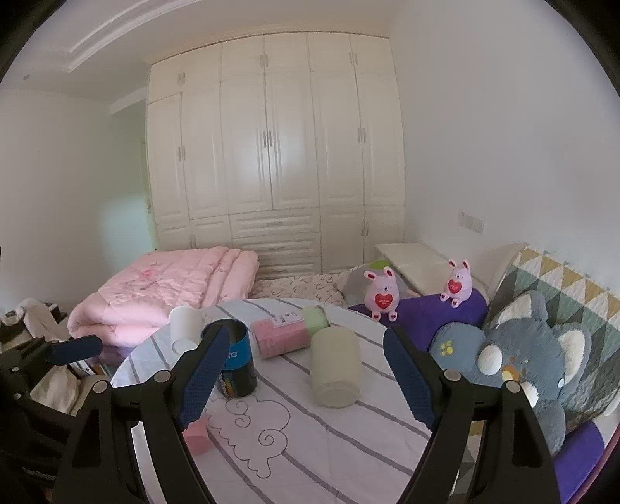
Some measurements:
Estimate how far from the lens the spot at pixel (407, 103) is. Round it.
152 cm.
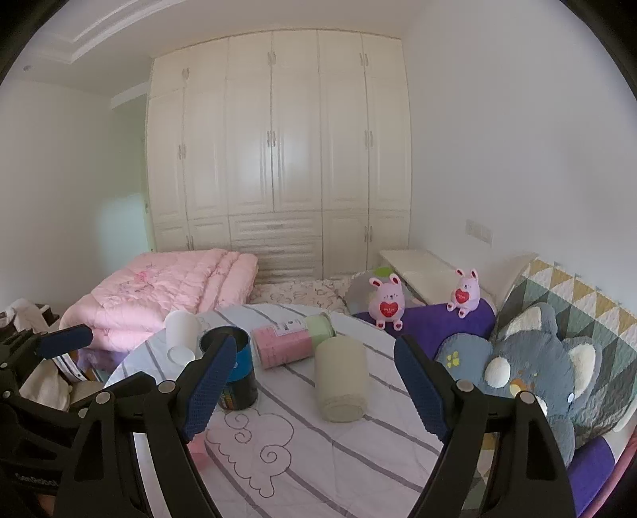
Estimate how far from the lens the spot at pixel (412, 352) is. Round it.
9 cm.
